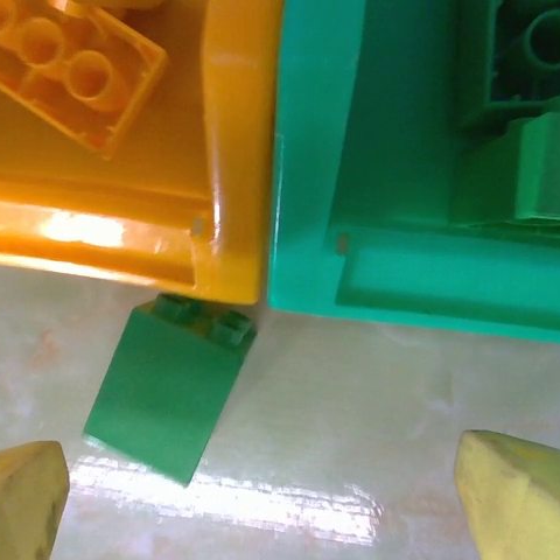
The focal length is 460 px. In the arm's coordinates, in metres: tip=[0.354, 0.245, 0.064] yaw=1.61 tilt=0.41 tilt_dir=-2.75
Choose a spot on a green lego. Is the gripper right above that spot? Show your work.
Green lego: pixel (166, 403)
Where the gripper would land: (282, 386)
Gap right in the picture ≈ -0.027 m
Gap up in the picture ≈ 0.004 m
Picture right, in the arm's axes = (cos(yaw), sin(yaw)) = (cos(1.61), sin(1.61)) = (-0.039, 0.999)
Picture up, in the arm's axes = (-sin(yaw), cos(yaw)) = (-0.999, -0.039)
Move = gap right × picture right + gap up × picture up = -0.027 × (-0.039, 0.999) + 0.004 × (-0.999, -0.039) = (-0.003, -0.027) m
Goal = tip + move = (0.354, 0.245) + (-0.003, -0.027) = (0.351, 0.218) m
Length of the move = √((-0.003)² + (-0.027)²) = 0.027 m
Lined up (within 0.02 m)? 0.027 ≥ 0.02, so no
